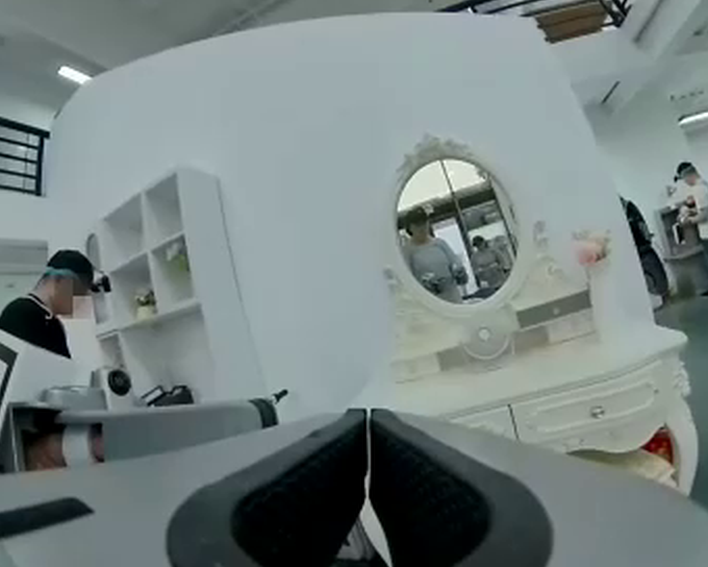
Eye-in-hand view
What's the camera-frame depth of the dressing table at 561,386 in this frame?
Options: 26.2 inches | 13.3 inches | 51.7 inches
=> 26.2 inches
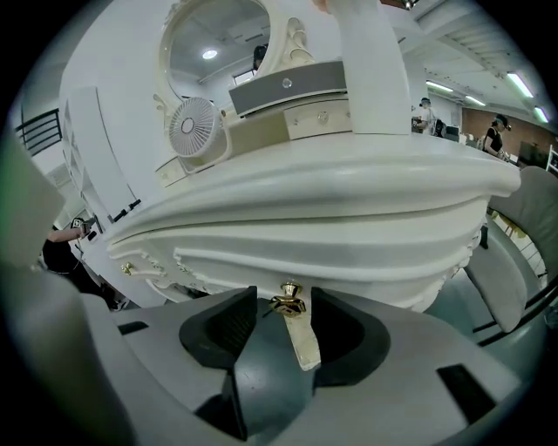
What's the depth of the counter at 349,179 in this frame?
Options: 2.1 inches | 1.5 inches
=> 2.1 inches
